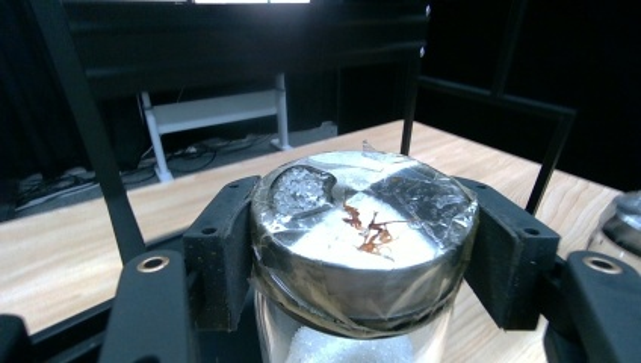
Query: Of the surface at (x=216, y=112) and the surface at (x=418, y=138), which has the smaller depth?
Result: surface at (x=418, y=138)
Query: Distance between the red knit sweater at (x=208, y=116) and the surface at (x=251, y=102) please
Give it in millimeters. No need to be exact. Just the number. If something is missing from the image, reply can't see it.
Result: can't see it
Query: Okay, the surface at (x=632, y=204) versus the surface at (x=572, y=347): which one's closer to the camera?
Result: surface at (x=572, y=347)
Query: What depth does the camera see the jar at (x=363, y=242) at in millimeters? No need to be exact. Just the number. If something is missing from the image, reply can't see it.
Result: 68
